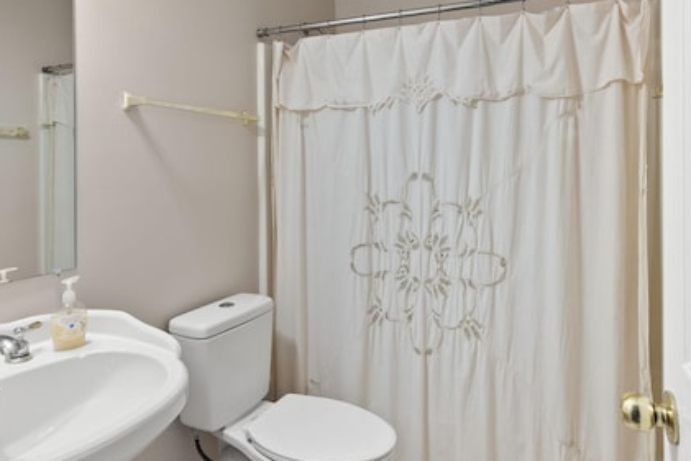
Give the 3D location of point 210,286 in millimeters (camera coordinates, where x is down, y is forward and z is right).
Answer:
(206, 1908, -510)

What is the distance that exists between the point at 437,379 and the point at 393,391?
0.61ft

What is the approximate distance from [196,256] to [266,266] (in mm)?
418

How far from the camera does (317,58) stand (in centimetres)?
200

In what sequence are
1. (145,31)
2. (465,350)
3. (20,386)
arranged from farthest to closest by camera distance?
(465,350), (145,31), (20,386)

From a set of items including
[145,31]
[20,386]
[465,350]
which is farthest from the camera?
[465,350]

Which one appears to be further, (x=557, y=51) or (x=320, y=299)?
(x=320, y=299)

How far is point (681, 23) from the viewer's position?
71 centimetres

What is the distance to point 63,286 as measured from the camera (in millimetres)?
1374

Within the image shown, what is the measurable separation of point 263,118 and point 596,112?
127 centimetres

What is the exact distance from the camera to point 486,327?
186cm

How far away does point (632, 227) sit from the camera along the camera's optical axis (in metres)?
1.68

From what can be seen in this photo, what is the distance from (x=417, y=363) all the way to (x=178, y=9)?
1.55 metres

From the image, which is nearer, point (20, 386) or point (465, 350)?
point (20, 386)

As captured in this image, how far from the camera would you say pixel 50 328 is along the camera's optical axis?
4.20 feet

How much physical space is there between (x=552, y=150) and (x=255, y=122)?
3.78 ft

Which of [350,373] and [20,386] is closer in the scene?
[20,386]

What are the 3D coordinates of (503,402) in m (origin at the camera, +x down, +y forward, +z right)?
(0.60, 1.87, 0.55)

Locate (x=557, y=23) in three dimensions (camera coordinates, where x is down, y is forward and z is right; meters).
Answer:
(-0.69, 1.67, 0.71)

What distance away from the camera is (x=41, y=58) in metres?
1.26

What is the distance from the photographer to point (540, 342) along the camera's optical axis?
1798mm

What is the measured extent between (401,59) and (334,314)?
104 cm

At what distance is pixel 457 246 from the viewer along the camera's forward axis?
1868 millimetres
